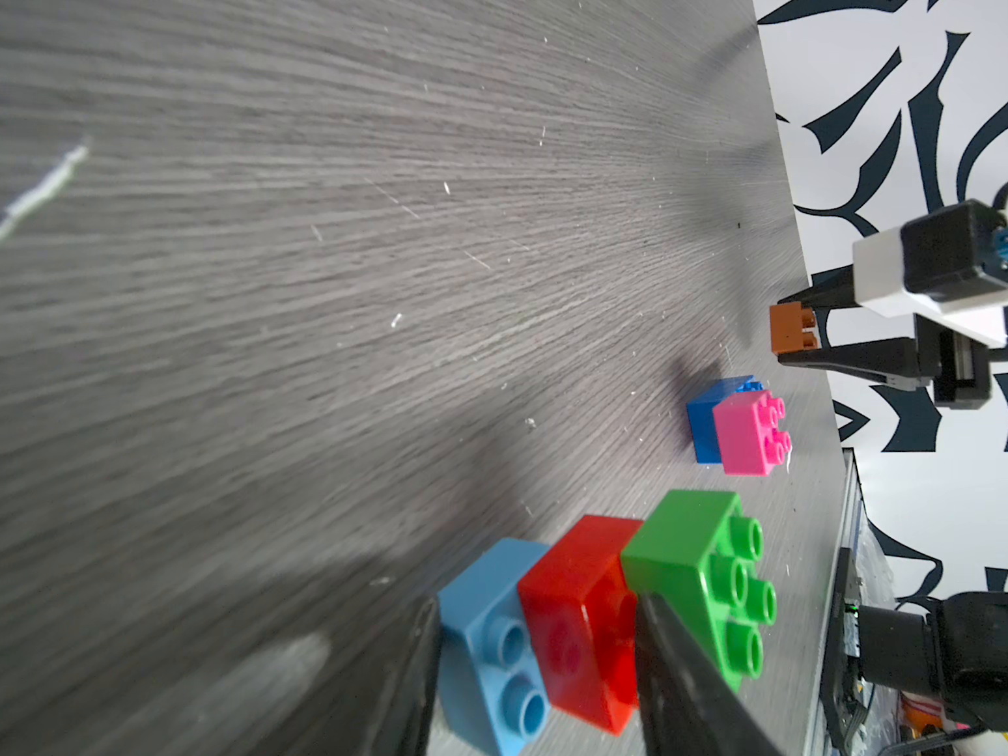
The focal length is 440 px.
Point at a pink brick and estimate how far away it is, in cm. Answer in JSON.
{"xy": [748, 413], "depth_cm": 19.4}
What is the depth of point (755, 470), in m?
0.198
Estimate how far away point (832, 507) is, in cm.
50.2
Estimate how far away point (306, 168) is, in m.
0.091
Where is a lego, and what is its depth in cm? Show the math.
Position in the image: (579, 603)
Edges: (528, 623), (633, 626)
Size in the image = √((633 − 528)² + (626 − 623)²) = 105 px
True size ≈ 2.2 cm
Depth = focal length × true size / size in the image = 440 × 2.2 / 105 = 9.2 cm
